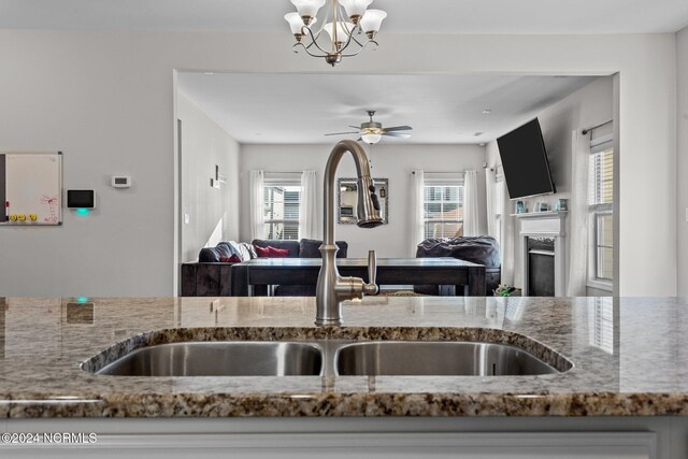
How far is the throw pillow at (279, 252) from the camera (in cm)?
821.1
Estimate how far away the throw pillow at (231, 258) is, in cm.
588.7
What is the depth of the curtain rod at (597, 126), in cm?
568.8
